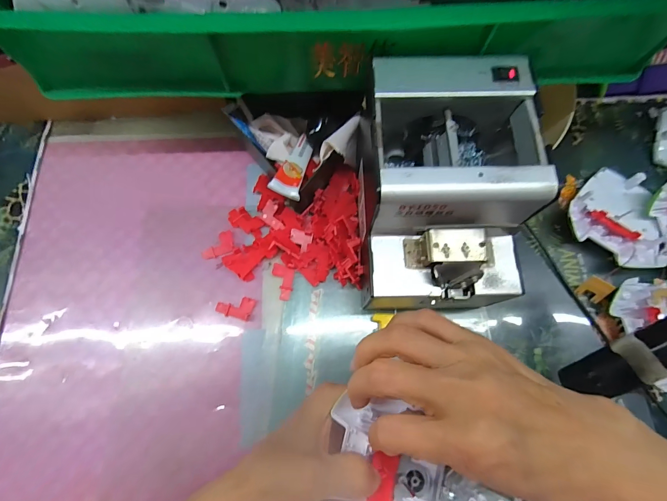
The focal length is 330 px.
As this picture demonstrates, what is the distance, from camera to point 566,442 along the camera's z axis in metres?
0.147

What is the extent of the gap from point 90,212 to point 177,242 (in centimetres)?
10.5

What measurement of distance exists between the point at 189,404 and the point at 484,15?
1.395 feet

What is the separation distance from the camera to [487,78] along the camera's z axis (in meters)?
0.251

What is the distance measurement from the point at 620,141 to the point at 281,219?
410 millimetres

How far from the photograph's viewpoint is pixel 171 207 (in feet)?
1.237

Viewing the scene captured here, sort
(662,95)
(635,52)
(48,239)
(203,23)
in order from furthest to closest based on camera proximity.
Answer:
(662,95) > (48,239) > (635,52) > (203,23)

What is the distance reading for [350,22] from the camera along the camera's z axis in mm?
277

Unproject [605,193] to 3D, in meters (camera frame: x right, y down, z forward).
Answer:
(0.297, -0.062, 0.362)

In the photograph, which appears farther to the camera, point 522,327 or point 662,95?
point 662,95

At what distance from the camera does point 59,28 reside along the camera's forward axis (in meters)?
0.245

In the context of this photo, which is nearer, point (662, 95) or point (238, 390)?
point (238, 390)

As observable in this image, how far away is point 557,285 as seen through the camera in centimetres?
35.1

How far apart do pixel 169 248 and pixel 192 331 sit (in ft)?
0.315

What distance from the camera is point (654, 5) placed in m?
0.270

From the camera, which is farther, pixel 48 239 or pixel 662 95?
pixel 662 95

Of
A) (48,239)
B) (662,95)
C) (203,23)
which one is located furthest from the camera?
(662,95)

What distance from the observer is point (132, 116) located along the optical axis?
1.378ft

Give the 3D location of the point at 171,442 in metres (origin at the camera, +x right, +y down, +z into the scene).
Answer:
(-0.149, 0.177, 0.306)

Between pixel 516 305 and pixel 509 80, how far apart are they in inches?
8.48

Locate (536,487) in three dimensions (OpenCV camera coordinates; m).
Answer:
(0.085, 0.099, 0.139)

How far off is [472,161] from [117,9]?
307mm

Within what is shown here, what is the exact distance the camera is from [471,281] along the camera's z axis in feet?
0.868
